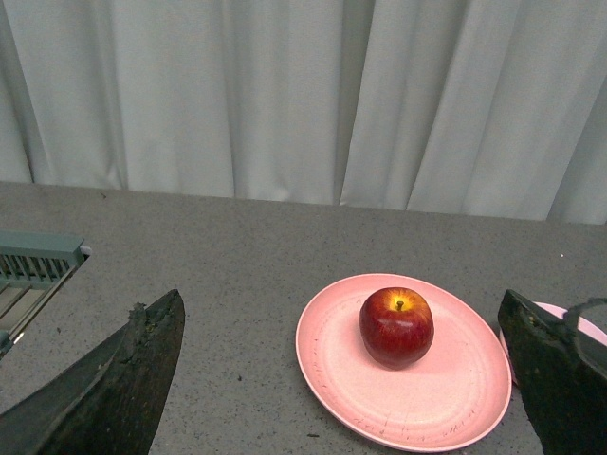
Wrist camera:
Question: Sweeping your eyes across from the right edge, would the plate at (437, 405) be seen after or before the midpoint?
(A) before (B) after
Answer: (A) before

Question: Does hugging the left side of the frame give less or more clearance from the apple than hugging the right side?
(A) less (B) more
Answer: (B) more

Question: To reach the apple from the image centre, should the gripper move away from or towards the image's right edge?
(A) away from (B) towards
Answer: (B) towards

